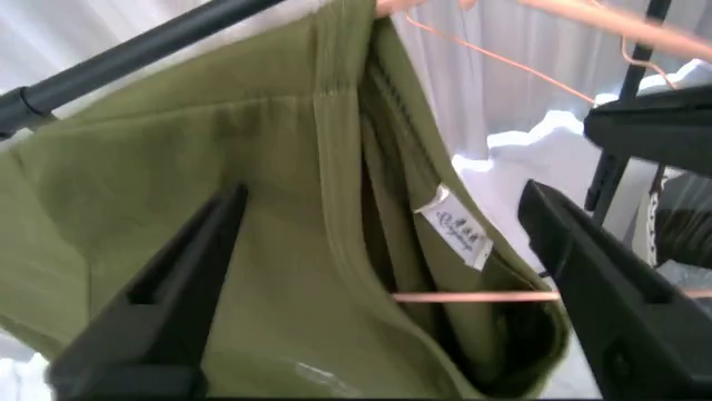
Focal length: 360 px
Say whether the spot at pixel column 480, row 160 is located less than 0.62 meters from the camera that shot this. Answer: No
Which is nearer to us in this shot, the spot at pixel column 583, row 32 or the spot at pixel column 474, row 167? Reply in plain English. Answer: Looks like the spot at pixel column 583, row 32.
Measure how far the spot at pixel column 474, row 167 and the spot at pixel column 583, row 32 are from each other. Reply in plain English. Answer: roughly 0.60 meters
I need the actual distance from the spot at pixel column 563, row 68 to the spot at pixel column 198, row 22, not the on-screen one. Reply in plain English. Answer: My estimate is 1.39 meters.
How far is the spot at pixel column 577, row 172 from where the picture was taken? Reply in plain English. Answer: Around 1.39 meters.
